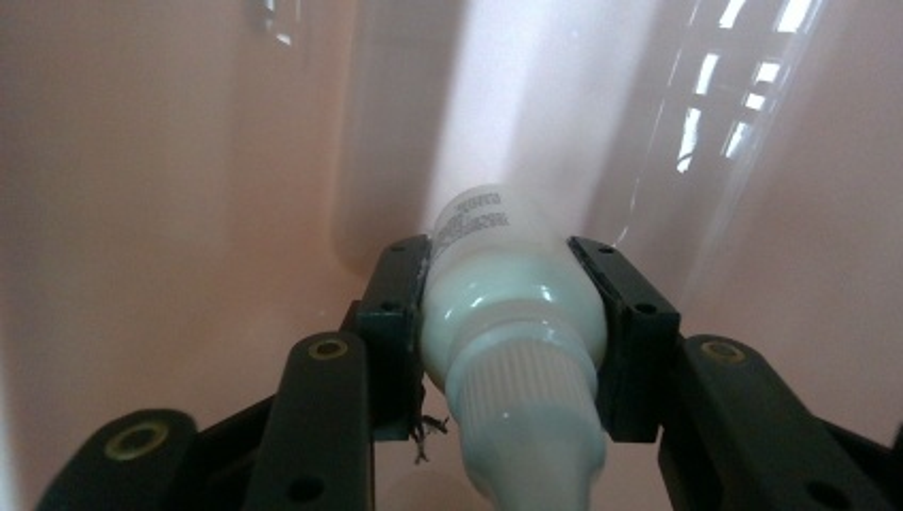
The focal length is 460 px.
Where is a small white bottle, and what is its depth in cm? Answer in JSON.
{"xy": [512, 335], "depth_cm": 6.9}
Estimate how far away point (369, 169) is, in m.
0.16
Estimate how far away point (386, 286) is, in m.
0.09
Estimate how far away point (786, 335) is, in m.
0.17
